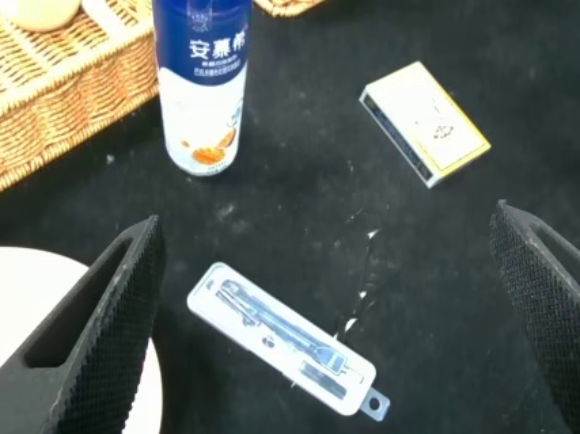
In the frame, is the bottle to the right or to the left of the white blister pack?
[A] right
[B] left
[B]
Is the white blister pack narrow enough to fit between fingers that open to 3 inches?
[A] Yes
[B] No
[A]
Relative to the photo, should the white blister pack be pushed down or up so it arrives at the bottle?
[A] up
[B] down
[A]
